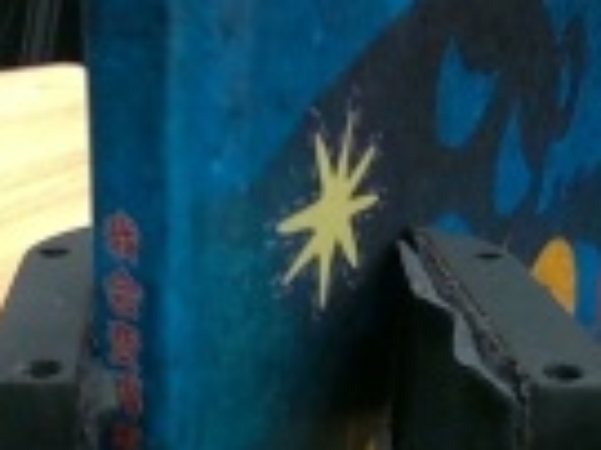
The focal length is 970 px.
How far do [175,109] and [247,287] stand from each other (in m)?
0.018

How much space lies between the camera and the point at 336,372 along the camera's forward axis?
9.7cm

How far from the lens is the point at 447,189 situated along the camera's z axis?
0.377ft

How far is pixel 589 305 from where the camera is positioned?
0.196 meters

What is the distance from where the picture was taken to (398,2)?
0.310 feet

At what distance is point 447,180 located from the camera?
4.50 inches

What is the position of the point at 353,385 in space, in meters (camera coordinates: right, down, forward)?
(0.005, 0.017, 0.101)

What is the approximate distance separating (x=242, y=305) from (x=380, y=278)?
0.088 feet

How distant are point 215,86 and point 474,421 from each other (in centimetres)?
3.8

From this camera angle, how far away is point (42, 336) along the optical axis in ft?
0.263

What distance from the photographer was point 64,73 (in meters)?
0.672

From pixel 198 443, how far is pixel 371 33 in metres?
0.040

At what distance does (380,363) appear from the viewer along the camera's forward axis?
107 mm

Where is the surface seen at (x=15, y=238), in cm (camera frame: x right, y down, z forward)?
(-13.6, 0.6, 45.0)

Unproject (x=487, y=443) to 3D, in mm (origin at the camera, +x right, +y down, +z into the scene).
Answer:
(16, 19, 85)

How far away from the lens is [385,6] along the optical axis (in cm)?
9.2
